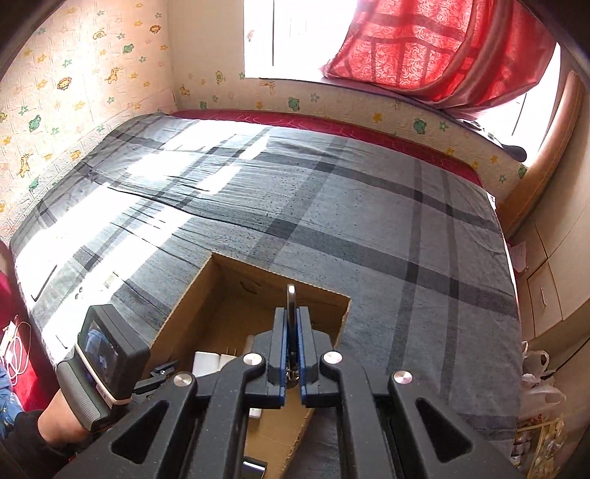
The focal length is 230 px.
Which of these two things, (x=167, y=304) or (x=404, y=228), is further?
(x=404, y=228)

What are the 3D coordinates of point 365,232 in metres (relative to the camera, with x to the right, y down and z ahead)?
(0.175, -0.055, 0.511)

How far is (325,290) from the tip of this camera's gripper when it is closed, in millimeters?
164

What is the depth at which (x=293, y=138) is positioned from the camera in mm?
783

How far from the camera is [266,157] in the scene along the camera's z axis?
27.87 inches

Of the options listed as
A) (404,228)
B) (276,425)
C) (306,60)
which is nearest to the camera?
(276,425)

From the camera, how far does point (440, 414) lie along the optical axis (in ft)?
0.15

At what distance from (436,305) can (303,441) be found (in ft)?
1.17

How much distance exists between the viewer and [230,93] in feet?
3.75

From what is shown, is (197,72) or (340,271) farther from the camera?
(197,72)

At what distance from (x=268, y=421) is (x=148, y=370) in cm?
18.7

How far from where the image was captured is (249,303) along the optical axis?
39.5cm

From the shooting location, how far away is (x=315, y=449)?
242 millimetres

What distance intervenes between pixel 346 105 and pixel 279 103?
396 mm

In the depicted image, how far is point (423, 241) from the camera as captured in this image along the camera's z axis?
1.628 ft

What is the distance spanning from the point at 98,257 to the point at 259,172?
0.53m

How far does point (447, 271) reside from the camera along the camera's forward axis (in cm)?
44.0

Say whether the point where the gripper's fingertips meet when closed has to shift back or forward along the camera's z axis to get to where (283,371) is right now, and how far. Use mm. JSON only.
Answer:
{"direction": "back", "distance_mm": 54}

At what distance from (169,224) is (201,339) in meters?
0.33

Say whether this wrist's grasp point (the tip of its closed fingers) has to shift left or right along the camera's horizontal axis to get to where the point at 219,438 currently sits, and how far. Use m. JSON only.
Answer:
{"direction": "left", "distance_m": 0.020}

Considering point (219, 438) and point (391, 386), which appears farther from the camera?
point (391, 386)

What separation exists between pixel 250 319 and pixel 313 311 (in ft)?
0.38

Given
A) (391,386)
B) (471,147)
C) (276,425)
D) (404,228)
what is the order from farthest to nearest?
(471,147) > (404,228) > (276,425) > (391,386)

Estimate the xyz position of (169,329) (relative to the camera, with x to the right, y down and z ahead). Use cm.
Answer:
(-16.4, 9.9, 26.4)

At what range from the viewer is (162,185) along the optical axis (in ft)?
2.10

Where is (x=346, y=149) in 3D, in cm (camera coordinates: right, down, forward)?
(19.8, -38.2, 73.3)

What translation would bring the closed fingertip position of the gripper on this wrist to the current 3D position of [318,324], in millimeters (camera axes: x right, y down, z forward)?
(44, 75, 228)
